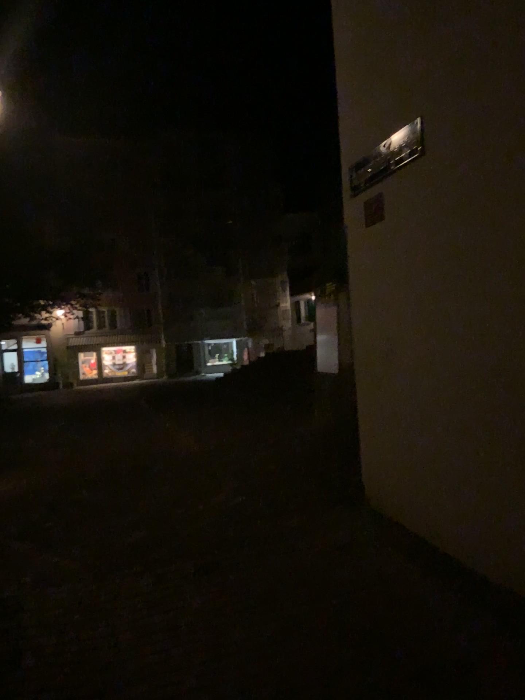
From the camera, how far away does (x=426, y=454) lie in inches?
133

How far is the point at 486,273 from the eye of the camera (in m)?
2.79

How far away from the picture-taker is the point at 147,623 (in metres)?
3.09

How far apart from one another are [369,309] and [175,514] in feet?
7.72

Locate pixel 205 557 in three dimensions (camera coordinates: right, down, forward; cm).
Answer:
(-37, 142, 386)

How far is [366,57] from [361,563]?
3171 millimetres

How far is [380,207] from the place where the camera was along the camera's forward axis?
12.1ft

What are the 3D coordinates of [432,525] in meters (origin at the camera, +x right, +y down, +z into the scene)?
(0.98, 1.05, 3.37)

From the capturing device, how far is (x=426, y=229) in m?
3.22

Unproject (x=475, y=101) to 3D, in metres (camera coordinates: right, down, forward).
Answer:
(1.01, -1.13, 2.75)

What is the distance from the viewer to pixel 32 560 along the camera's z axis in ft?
13.1

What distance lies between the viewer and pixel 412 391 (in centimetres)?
348

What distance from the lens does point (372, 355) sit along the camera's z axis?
153 inches

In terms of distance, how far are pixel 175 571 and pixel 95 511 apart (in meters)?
1.55

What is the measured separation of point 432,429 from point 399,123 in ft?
5.82

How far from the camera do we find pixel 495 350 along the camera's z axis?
2.78m

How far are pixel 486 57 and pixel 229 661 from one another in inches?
118
